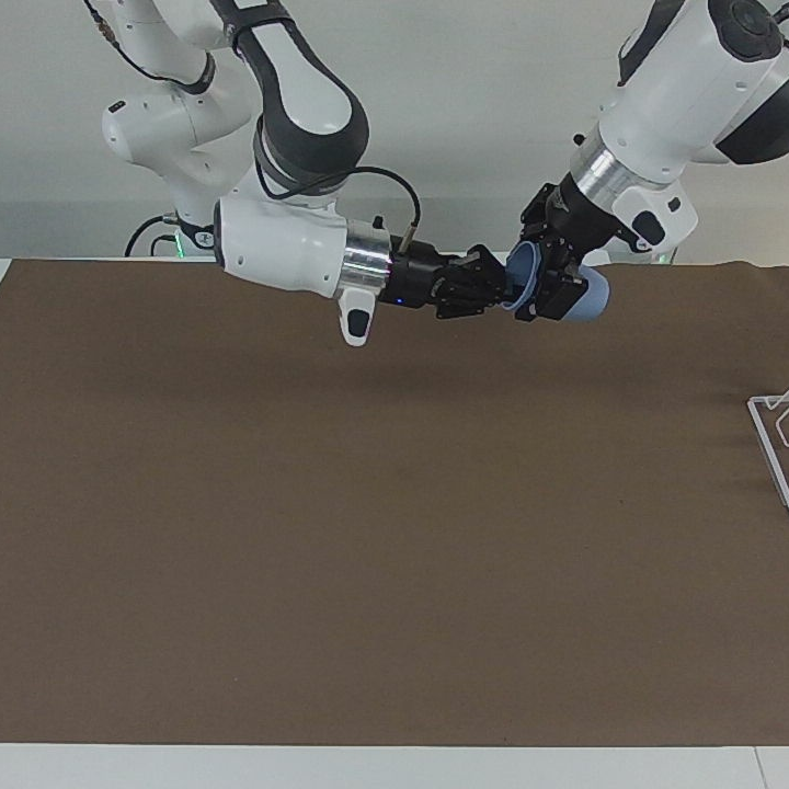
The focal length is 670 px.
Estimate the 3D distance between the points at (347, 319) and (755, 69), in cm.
42.6
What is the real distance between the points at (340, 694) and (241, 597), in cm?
18.0
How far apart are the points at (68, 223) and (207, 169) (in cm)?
95.3
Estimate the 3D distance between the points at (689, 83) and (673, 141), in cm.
4.7
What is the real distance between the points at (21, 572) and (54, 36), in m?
1.220
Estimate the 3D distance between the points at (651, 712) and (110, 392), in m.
0.892
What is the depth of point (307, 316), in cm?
116.6
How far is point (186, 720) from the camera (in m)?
0.790
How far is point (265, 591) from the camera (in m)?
0.886
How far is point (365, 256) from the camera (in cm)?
69.3
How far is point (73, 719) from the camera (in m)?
0.791
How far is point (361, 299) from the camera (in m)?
0.713
